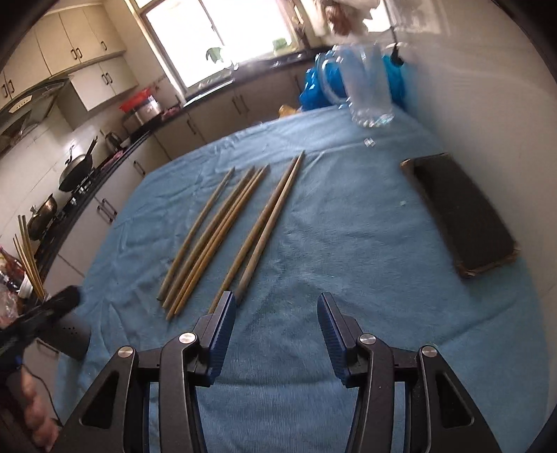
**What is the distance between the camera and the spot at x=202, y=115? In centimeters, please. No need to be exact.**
130 cm

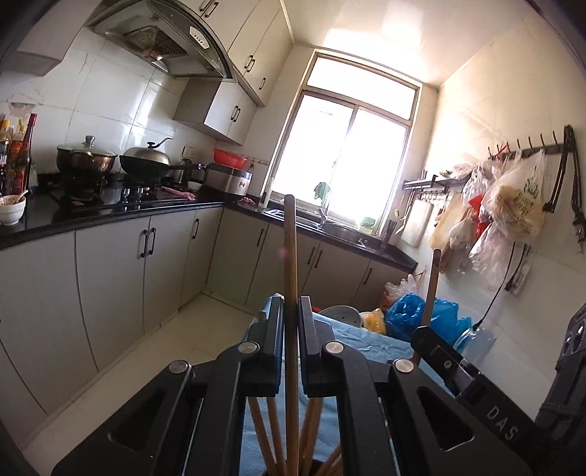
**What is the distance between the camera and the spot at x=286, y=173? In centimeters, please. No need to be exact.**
210 cm

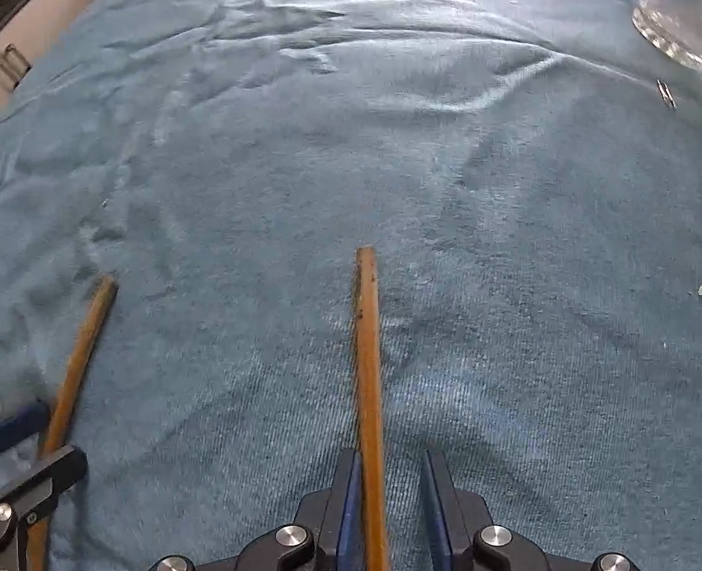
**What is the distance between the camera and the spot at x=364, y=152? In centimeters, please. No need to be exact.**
16 cm

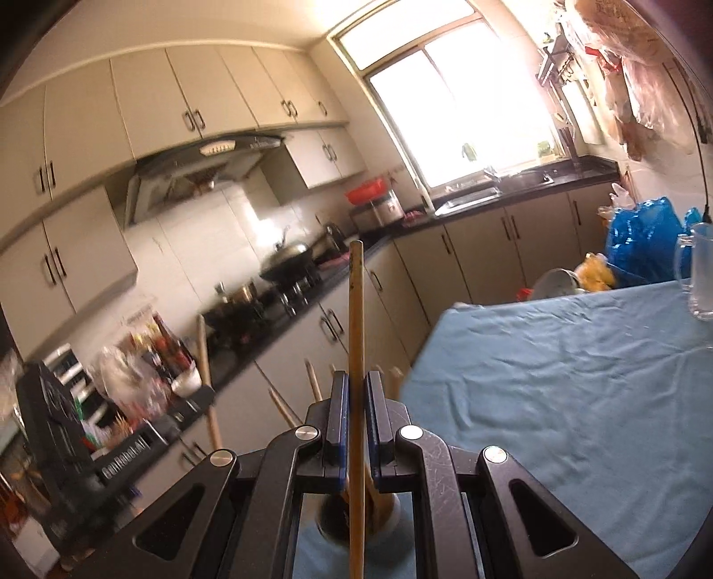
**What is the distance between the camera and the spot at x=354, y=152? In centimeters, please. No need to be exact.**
194 cm

